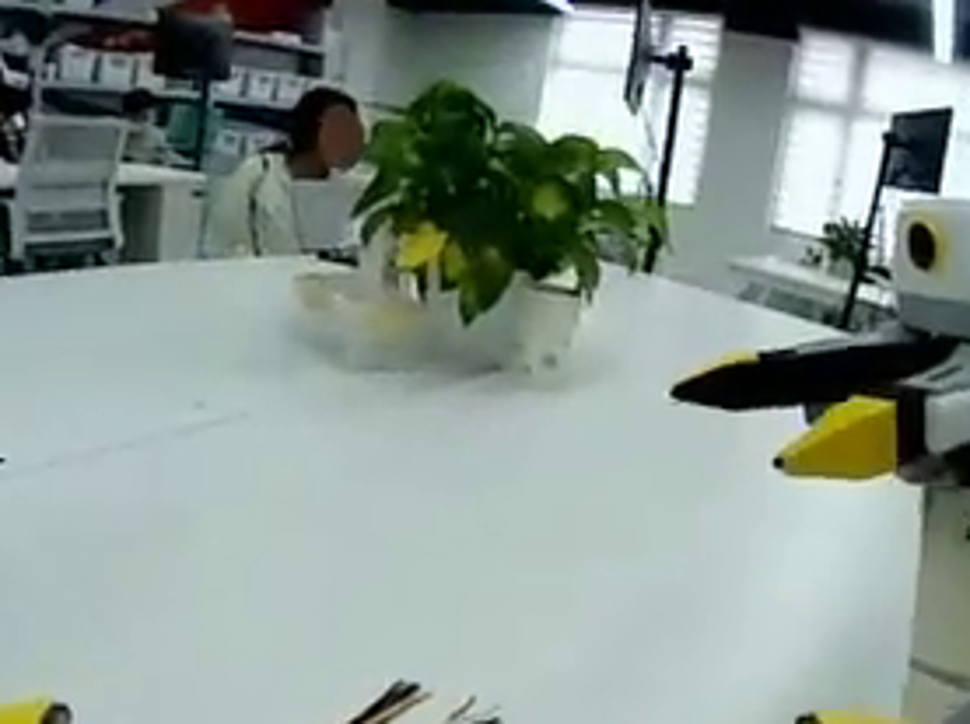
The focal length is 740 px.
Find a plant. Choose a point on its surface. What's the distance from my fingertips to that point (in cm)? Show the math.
Where the fingertips would meet: at (435, 659), depth: about 12.4 cm
Plant: at (492, 204), depth: about 81.0 cm
Forward = object depth - fingertip depth = 81.0 - 12.4 = 68.6 cm
Right of the fingertips: about 5.0 cm
Down from the fingertips: about -24.0 cm
Straight-line distance = sqrt(forward^2 + right^2 + down^2) = sqrt(68.6^2 + 5.0^2 + (-24.0)^2) = 72.8 cm
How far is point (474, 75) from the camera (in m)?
6.448
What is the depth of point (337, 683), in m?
0.347
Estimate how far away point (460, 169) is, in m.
0.808
